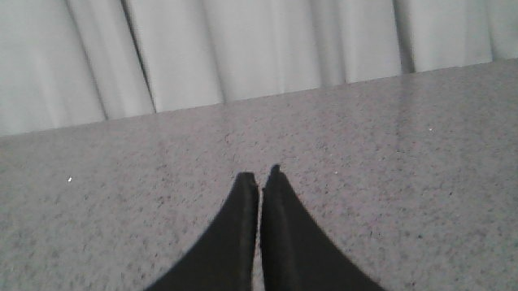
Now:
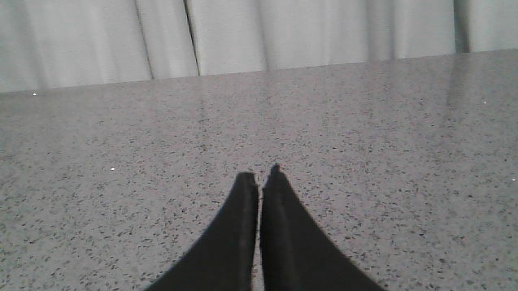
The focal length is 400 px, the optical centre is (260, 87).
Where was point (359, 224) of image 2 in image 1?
hidden
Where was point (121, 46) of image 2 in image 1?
[71, 89]
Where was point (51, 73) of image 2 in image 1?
out of view
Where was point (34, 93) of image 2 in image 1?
out of view
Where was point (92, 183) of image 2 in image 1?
[44, 253]
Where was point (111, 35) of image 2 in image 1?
[59, 79]
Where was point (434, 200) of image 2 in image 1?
[385, 244]
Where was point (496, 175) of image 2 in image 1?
[440, 210]
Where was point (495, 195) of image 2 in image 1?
[440, 233]
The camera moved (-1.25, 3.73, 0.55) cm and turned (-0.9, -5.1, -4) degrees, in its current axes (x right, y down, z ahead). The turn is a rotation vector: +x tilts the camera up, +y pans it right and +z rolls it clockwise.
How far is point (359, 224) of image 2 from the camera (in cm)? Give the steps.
Same point in image 1: hidden, so can't triangulate
Depth ≈ 26.2 cm
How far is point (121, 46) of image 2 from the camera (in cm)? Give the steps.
Same point in image 1: (71, 89)
Lens distortion: small
With the camera's turn undone = (71, 89) rotated by (0.9, 5.1, 4) degrees = (113, 71)
Shift in y = 71 − 46 = 25 px
Pixels from centre = 71 − 87 = -16 px
Depth = (focal length × move down − pixels from centre × move ahead) ÷ shift = (400 × 3.73 − (-16) × 0.55) ÷ 25 = (1492 − (-8.8)) ÷ 25 = 1500.8 ÷ 25 = 60.0 cm
